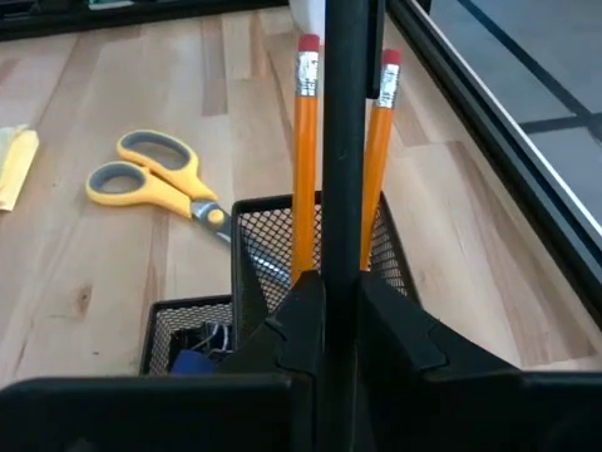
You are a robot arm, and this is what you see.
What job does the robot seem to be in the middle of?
Handling pencils at a mesh holder
If I'm looking through this camera, how far away is the pen seen at [345, 138]?
95 mm
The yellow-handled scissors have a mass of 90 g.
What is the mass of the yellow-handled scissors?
The yellow-handled scissors have a mass of 90 g.
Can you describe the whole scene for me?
A dark gripper is above a light wooden surface with black mesh containers, two orange pencils with pink erasers, and a pair of yellow-handled scissors. Something yellow sits at the left edge, and a dark frame runs along the right side with a grey tiled floor beyond it.
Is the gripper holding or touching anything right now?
It seems to be at the black mesh holder with the pencils, but its dark fingers hide whether it is actually gripping anything.
the spot at [253, 29] vs the spot at [539, 69], which is further away
The spot at [539, 69]
